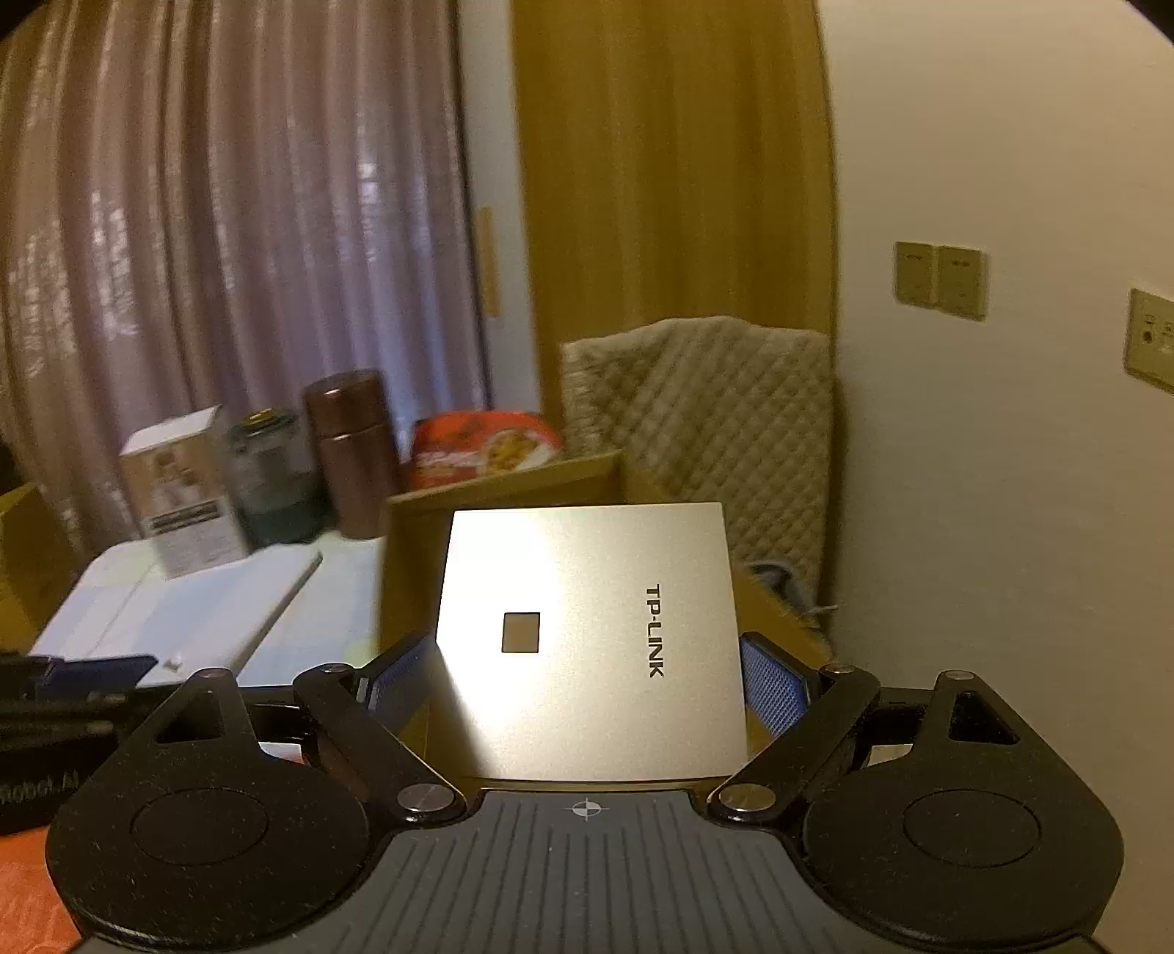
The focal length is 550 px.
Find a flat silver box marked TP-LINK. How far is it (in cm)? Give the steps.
Position in the image: (587, 638)
Endpoints: (438, 648), (738, 642)
Apparent size = √((738 - 438)² + (648 - 642)²) = 300 px
Actual size ≈ 7.8 cm
Depth = focal length × actual size / apparent size = 550 × 7.8 / 300 = 14.3 cm
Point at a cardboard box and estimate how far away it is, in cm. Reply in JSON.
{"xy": [507, 483], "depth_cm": 46.6}
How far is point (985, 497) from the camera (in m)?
0.58
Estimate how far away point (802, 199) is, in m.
0.71
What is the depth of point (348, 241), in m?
1.24
